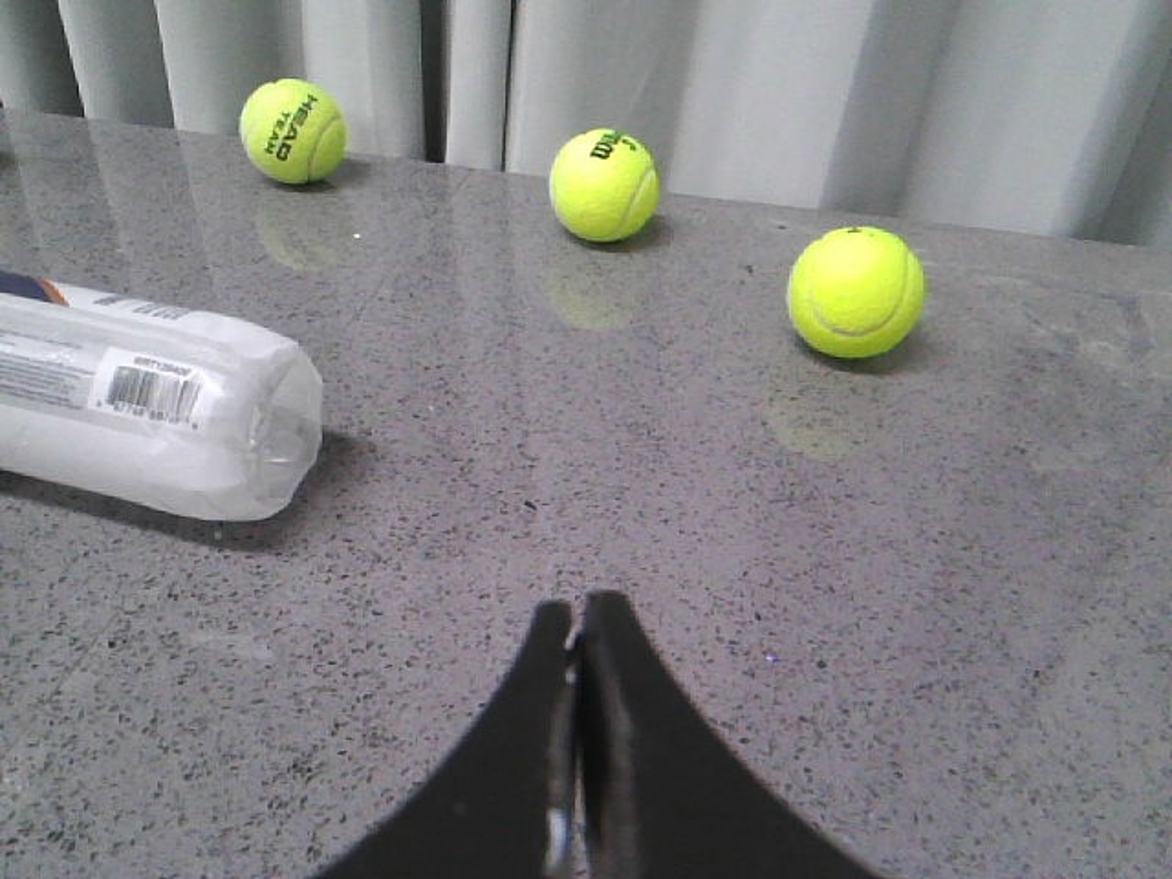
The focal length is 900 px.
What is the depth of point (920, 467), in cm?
40.3
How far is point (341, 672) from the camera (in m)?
0.291
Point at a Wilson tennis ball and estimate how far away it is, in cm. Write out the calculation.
Pixel: (605, 178)
Edges: (604, 129), (604, 240)
Size in the image = 240 − 129 = 111 px
True size ≈ 6.6 cm
Distance from the camera = focal length × true size / size in the image = 900 × 6.6 / 111 = 53.5 cm
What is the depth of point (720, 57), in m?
0.626
